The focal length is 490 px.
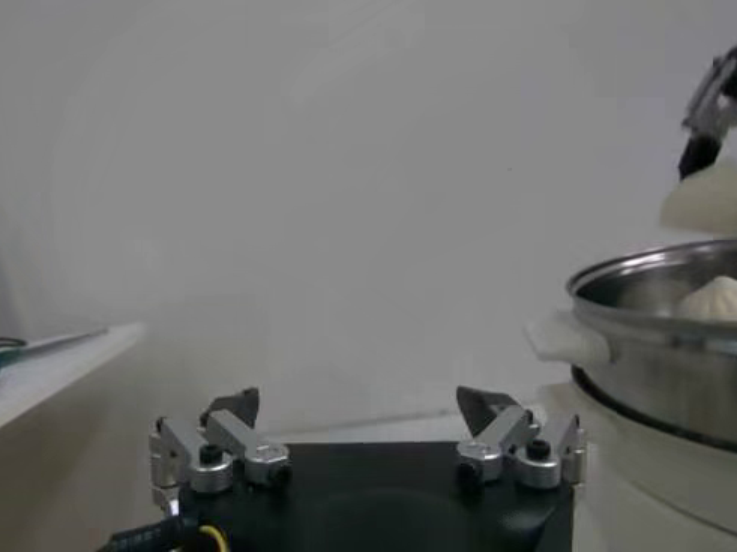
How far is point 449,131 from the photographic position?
66.3 centimetres

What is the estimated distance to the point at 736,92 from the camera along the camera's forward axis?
0.371 metres

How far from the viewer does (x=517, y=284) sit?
68.6cm

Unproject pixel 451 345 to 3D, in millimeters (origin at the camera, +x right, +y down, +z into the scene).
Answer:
(115, 98, 703)

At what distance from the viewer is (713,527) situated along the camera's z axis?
30.2 cm

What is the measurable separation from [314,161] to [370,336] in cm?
25.8

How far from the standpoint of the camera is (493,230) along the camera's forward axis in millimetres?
678

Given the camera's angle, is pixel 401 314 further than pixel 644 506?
Yes

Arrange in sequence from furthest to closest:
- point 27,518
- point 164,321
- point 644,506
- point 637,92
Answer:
1. point 27,518
2. point 164,321
3. point 637,92
4. point 644,506

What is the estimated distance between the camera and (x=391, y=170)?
2.210 ft

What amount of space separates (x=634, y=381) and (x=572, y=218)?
15.17 inches

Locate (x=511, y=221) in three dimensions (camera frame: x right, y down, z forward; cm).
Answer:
(18.9, -7.3, 67.4)

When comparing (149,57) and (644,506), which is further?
(149,57)

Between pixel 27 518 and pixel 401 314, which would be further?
pixel 27 518

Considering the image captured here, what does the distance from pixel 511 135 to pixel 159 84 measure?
1.598 feet

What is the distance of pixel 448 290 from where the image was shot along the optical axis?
0.692m

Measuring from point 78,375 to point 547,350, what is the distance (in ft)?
1.424

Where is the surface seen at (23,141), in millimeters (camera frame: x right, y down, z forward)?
(-516, -201, 697)

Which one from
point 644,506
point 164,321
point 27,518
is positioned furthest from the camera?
point 27,518

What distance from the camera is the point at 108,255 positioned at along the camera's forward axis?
71.2 cm

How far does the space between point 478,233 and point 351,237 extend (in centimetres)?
17.1

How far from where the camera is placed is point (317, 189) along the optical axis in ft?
2.240

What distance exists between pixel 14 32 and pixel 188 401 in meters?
0.598
